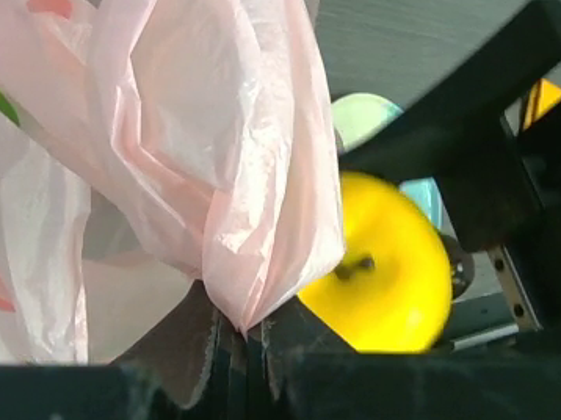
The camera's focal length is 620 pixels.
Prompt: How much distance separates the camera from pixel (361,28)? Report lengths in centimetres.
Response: I'd say 57.8 cm.

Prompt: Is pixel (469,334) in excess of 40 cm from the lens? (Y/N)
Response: Y

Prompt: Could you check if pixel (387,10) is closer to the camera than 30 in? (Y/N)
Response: Y

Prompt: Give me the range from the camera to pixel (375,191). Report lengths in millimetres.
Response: Its depth is about 226 mm.

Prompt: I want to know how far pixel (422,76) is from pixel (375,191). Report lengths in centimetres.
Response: 45.1 cm or so.

